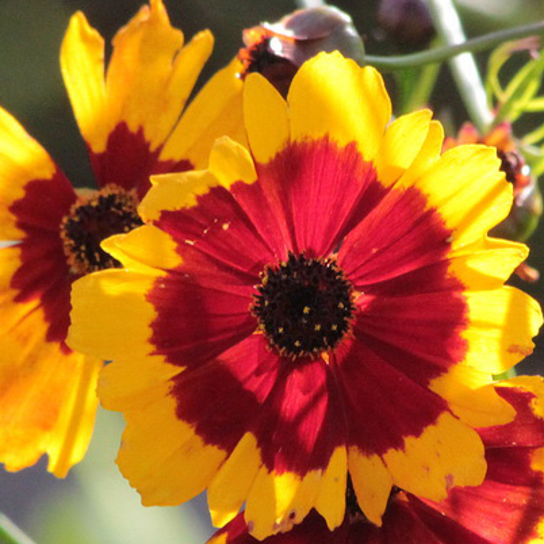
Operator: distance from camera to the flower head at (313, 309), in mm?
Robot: about 153 millimeters
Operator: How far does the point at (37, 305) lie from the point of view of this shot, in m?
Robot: about 0.17 meters
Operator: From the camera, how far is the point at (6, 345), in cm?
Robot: about 16 centimeters
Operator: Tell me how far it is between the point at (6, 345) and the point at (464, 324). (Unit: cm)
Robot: about 4 centimeters
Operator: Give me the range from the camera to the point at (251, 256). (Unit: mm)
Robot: about 151 millimeters
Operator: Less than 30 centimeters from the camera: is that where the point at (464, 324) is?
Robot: yes
